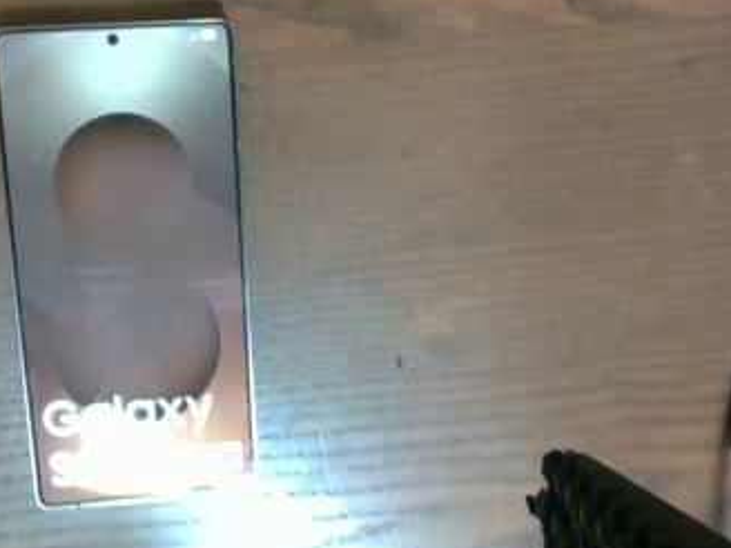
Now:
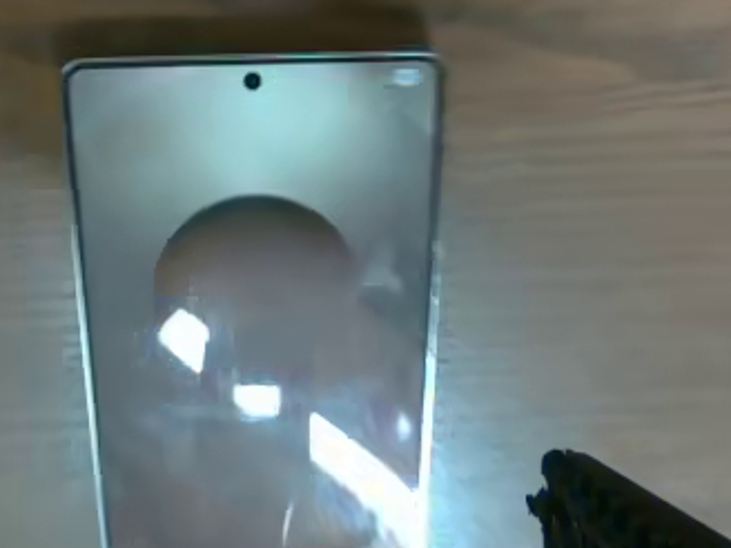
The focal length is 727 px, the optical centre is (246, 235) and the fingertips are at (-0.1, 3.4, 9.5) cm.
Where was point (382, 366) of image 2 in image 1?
[211, 232]
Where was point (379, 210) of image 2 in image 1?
[199, 120]
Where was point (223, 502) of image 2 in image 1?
[108, 343]
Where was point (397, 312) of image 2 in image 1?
[218, 192]
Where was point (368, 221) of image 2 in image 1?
[192, 127]
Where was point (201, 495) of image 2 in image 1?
[93, 337]
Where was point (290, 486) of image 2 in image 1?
[155, 328]
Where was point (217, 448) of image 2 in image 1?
[101, 300]
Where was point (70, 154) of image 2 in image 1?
out of view
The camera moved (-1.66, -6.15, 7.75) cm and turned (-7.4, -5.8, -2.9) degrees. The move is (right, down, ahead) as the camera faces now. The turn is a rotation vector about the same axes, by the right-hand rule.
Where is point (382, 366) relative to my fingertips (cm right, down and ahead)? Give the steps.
In image 1: (211, 232)
Lens distortion: small
With the camera's turn undone = (211, 232) rotated by (7.4, 5.8, 2.9) degrees = (287, 138)
Shift in y = 138 - 366 = -228 px
Pixels from centre = 138 - 235 = -97 px
Depth = (focal length * move down - pixels from centre * move ahead) / shift = (727 * (-6.15) - (-97) * 7.75) / (-228) = (-4471.05 - (-751.75)) / (-228) = -3719.3 / (-228) = 16.3 cm
Right of the camera = (x - centre x) * depth / focal length = (382 - 246) * 16.3 / 727 = 3.0 cm
Down from the camera = (y - centre y) * depth / focal length = (366 - 235) * 16.3 / 727 = 2.9 cm
From the fingertips = (right, down, depth) - fingertips = (3.0, 2.9, 16.3) - (-0.1, 3.4, 9.5) = (3.1, -0.5, 6.8) cm
Is that point where the fingertips would close? no
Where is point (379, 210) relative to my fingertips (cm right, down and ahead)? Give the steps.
In image 1: (199, 120)
Lens distortion: small
With the camera's turn undone = (199, 120) rotated by (7.4, 5.8, 2.9) degrees = (281, 21)
Shift in y = 21 - 210 = -189 px
Pixels from centre = 21 - 235 = -214 px
Depth = (focal length * move down - pixels from centre * move ahead) / shift = (727 * (-6.15) - (-214) * 7.75) / (-189) = (-4471.05 - (-1658.5)) / (-189) = -2812.55 / (-189) = 14.9 cm
Right of the camera = (x - centre x) * depth / focal length = (379 - 246) * 14.9 / 727 = 2.7 cm
Down from the camera = (y - centre y) * depth / focal length = (210 - 235) * 14.9 / 727 = -0.5 cm
From the fingertips = (right, down, depth) - fingertips = (2.7, -0.5, 14.9) - (-0.1, 3.4, 9.5) = (2.8, -3.9, 5.4) cm
Is that point where the fingertips would close? no
